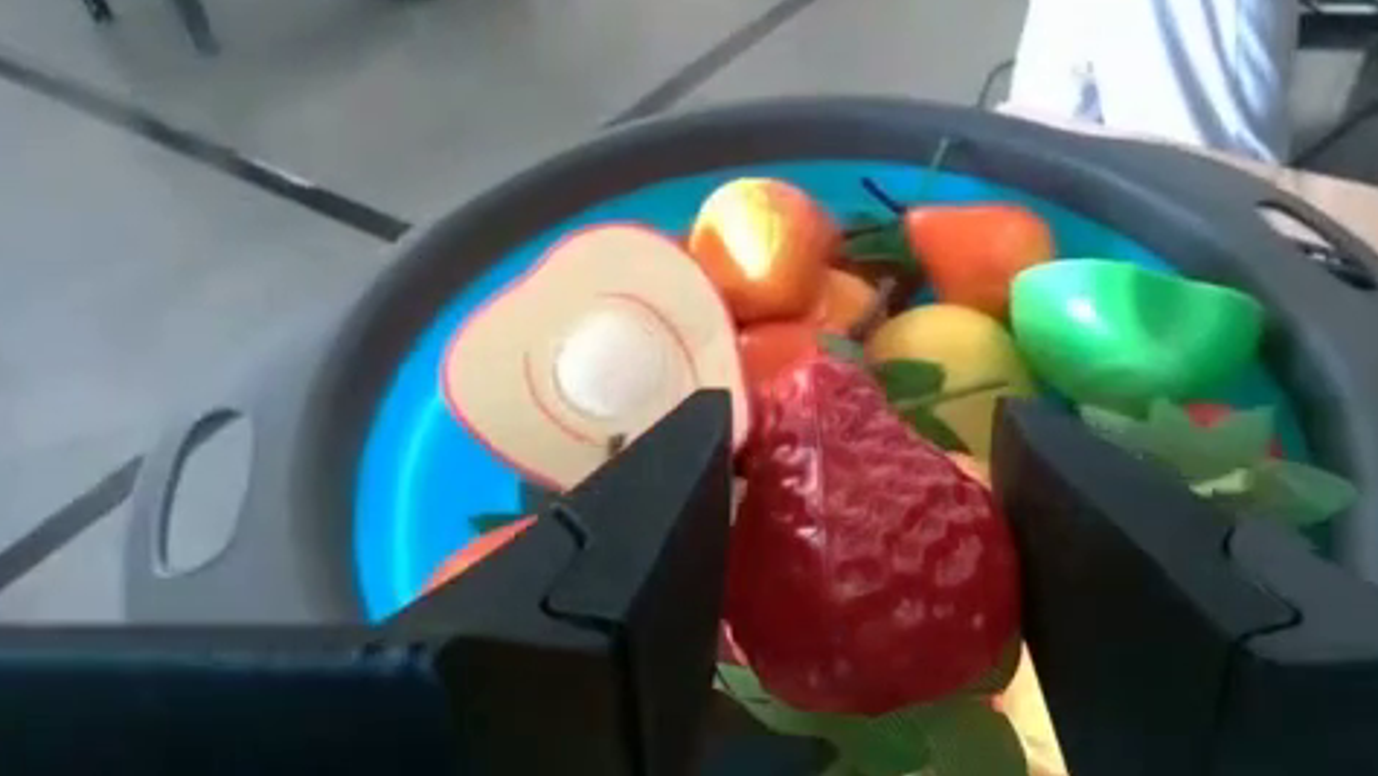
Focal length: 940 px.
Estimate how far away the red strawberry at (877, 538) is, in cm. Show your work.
Real size ≈ 3.2 cm
Endpoints: (865, 714), (887, 404)
Size in the image = √((887 - 865)² + (714 - 404)²) = 311 px
Distance from the camera = focal length · real size / size in the image = 940 · 3.2 / 311 = 9.7 cm
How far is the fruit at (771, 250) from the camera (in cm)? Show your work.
Real size ≈ 3.5 cm
Endpoints: (725, 183), (810, 308)
Size in the image = √((810 - 725)² + (308 - 183)²) = 151 px
Distance from the camera = focal length · real size / size in the image = 940 · 3.5 / 151 = 21.8 cm
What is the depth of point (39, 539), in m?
1.453
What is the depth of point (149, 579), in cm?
14.9
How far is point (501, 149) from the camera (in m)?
2.375
